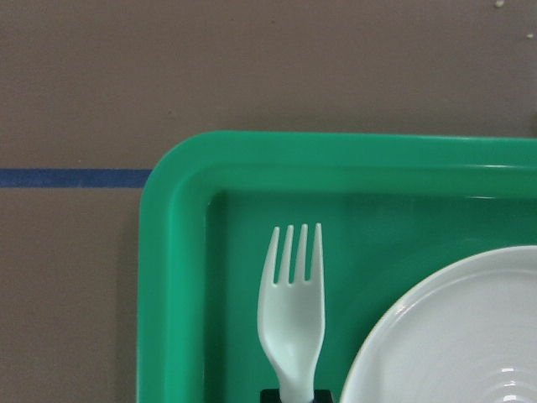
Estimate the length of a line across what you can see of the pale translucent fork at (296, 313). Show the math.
True span ≈ 2.7 cm
Opposite edges: (258, 313), (324, 313)
Span in the image = 324 − 258 = 66 px
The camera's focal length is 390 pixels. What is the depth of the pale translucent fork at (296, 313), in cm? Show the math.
Distance from the camera = focal length × true span / span in the image = 390 × 2.7 / 66 = 16.0 cm
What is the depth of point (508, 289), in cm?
18.7
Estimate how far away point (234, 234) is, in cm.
19.6
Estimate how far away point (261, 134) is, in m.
0.16
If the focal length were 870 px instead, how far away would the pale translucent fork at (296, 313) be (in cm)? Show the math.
Distance from the camera = focal length × true span / span in the image = 870 × 2.7 / 66 = 35.6 cm
